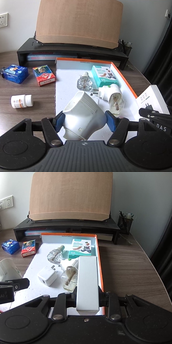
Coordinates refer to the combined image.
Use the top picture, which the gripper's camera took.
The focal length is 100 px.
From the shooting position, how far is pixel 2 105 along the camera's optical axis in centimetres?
19.9

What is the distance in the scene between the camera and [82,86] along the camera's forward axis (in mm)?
293

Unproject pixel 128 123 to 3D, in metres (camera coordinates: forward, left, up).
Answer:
(0.086, -0.042, -0.037)

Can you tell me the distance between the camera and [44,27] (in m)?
0.331

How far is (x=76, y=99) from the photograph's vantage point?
11.6cm

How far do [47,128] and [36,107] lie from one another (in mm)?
180

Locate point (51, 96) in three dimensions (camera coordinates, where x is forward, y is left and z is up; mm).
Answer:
(265, 98, -30)

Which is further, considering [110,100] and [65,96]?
[65,96]

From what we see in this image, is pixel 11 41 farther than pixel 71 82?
Yes

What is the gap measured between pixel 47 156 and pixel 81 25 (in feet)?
1.461

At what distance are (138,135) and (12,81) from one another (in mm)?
369

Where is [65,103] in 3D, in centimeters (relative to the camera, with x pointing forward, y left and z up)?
(25.7, 5.5, -4.6)

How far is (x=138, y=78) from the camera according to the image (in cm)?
45.5

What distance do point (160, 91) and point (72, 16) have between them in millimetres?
833

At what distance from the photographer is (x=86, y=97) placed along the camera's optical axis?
11.5 centimetres

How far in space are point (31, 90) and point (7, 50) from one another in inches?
17.01

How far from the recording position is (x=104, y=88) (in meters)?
0.273

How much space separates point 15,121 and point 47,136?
0.188 metres

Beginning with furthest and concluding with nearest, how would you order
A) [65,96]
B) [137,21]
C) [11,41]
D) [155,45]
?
[155,45] → [137,21] → [11,41] → [65,96]

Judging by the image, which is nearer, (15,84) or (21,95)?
(21,95)

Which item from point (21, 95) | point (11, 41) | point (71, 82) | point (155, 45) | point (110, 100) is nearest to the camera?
point (21, 95)

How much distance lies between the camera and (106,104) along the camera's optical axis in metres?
0.280

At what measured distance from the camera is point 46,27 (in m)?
0.334
